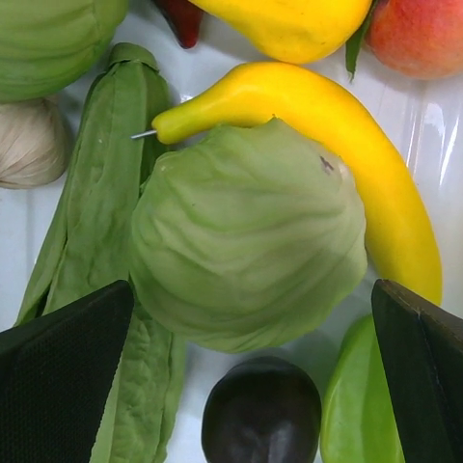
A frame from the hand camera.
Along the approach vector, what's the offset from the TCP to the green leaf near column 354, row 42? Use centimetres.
roughly 10.6 centimetres
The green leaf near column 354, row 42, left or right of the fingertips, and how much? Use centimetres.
right by 4.6 centimetres
